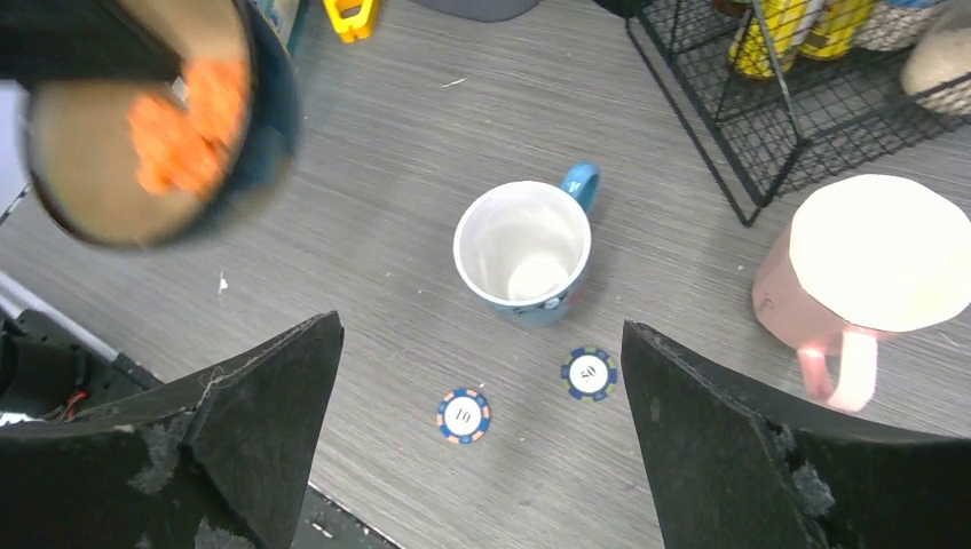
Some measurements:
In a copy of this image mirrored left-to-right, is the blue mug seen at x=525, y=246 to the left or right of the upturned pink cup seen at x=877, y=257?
Right.

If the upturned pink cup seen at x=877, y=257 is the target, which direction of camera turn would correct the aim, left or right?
Right.

